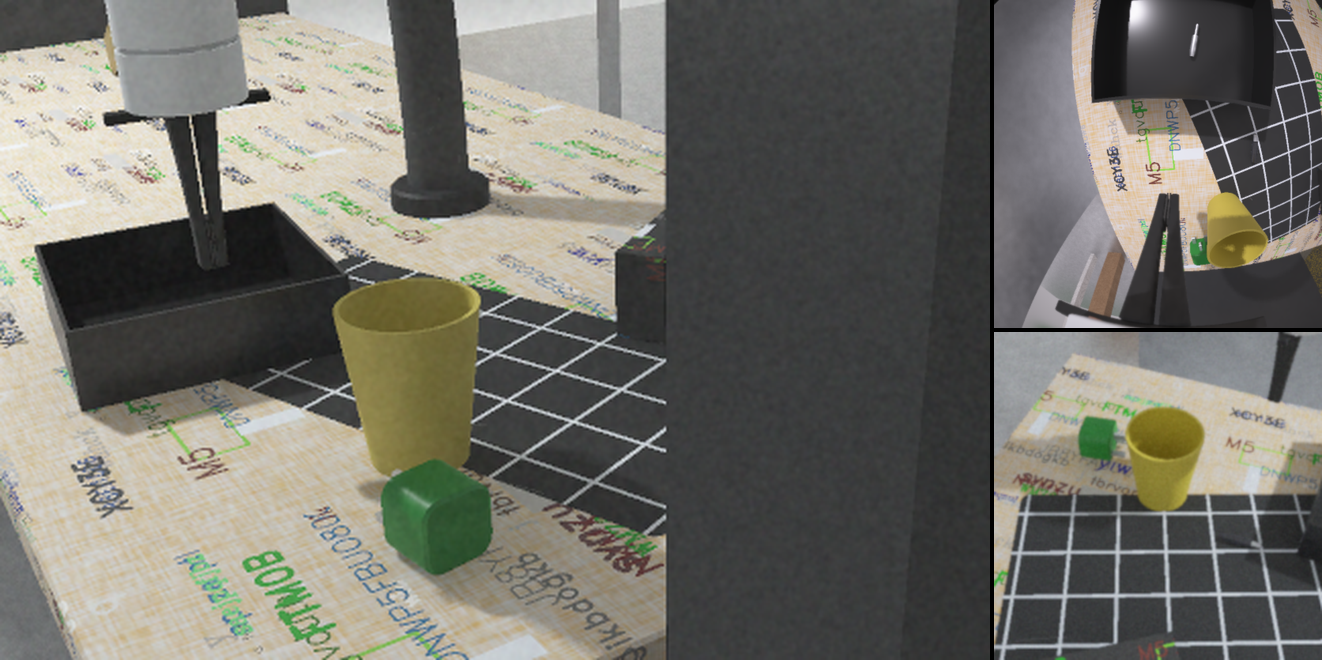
Which has the larger depth value, the charger @ <1198, 251> or the cup @ <1229, 223>?
the charger
the bin @ <1168, 29> or the plug @ <1254, 148> nearer to camera
the bin
Tell me the distance from the viewpoint to the point at <1180, 66>. No need to be exact.
roughly 17 centimetres
Which of these is closer to the viewer: the point at <1279, 177> or the point at <1237, 21>?
the point at <1237, 21>
Under 30 centimetres from the camera, the point at <1255, 249>? (yes/no)
yes
Which is at less depth: the point at <1271, 75> or the point at <1256, 53>?
the point at <1271, 75>
